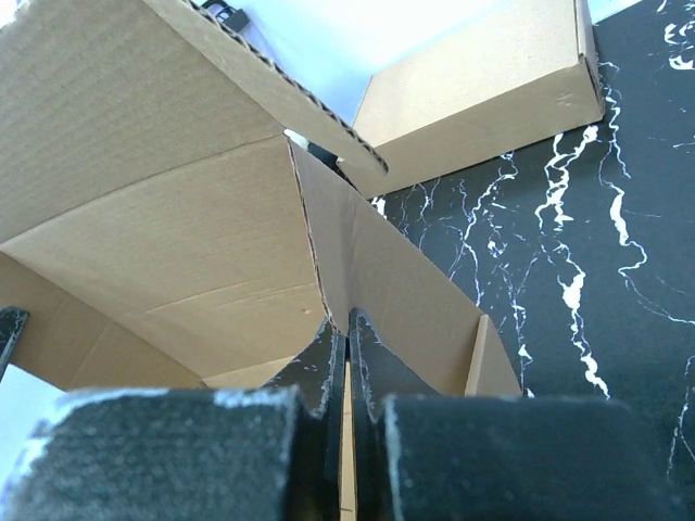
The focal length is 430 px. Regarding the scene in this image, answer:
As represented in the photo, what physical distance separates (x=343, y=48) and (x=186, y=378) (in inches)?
18.18

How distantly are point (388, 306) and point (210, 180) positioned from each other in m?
0.094

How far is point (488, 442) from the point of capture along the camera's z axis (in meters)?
0.031

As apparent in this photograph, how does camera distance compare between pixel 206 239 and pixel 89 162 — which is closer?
pixel 89 162

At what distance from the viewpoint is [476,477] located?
3.0cm

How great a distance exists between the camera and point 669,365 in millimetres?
226

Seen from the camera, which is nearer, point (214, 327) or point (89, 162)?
point (89, 162)

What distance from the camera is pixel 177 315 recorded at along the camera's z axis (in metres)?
0.282

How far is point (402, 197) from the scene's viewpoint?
0.476 metres

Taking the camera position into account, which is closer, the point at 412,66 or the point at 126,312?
the point at 126,312

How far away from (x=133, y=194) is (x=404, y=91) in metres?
0.373

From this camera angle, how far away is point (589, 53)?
349 millimetres

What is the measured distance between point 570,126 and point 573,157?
0.038 meters

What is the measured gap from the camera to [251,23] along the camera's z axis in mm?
554

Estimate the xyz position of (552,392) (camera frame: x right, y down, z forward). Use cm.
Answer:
(12.1, 7.7, 25.5)

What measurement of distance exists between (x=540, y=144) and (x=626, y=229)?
0.135m

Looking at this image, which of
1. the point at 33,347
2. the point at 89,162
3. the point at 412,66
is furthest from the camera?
the point at 412,66

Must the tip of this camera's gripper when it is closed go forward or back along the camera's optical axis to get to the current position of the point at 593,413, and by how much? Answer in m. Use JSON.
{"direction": "back", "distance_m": 0.116}

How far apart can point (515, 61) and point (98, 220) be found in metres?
0.367

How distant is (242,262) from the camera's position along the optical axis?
0.227m

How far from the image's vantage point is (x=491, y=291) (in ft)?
1.071

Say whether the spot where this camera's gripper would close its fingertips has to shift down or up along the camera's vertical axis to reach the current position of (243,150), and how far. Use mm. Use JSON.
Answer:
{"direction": "up", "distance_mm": 64}

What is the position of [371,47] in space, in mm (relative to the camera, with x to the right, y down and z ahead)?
(26, -288, 559)

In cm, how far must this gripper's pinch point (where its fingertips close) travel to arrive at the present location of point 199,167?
9.0

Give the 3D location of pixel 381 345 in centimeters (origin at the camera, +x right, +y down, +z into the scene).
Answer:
(0.8, 2.1, 10.8)

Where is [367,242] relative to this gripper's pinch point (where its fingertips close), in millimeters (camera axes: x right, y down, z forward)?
(8, -28, 8)

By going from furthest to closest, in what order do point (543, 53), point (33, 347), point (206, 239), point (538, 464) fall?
point (543, 53), point (33, 347), point (206, 239), point (538, 464)
